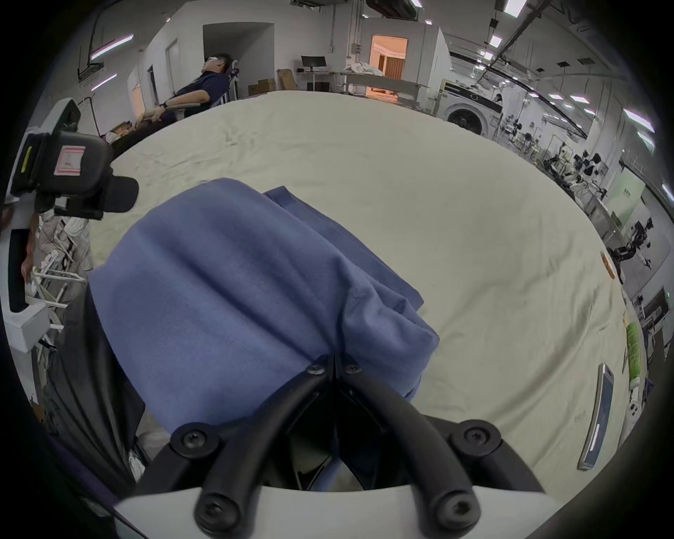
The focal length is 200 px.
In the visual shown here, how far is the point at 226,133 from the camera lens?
0.329 m

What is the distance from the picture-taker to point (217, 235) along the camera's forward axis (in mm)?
106

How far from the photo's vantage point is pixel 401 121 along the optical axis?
0.442 metres

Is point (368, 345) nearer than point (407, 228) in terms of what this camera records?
Yes

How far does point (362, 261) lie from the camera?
0.141 m

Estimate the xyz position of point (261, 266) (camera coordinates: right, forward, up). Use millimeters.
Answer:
(-42, 107, 2)

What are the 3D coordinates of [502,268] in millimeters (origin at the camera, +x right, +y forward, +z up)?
(172, 161, 2)

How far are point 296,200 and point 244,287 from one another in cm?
11.3

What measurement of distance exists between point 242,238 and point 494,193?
0.370 meters

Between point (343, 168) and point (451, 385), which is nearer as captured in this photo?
point (451, 385)

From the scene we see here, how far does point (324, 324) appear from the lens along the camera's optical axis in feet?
0.339

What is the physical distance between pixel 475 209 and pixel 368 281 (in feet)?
0.694

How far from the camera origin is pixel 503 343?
0.118m

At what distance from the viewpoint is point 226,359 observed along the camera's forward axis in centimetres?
8.8

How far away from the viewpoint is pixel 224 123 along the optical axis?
38.7 cm

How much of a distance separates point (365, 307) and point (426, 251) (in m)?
0.099

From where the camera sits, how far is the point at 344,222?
0.586 feet

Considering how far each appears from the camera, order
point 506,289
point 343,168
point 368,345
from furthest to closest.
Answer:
point 343,168 > point 506,289 > point 368,345

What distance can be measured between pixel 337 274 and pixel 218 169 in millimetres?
260

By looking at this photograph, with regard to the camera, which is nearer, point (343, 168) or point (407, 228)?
point (407, 228)

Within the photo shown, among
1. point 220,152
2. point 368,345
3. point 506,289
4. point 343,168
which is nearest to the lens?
point 368,345

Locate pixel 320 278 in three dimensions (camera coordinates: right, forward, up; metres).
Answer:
(-0.009, 0.107, -0.005)

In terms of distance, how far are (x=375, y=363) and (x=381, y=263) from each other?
0.079m
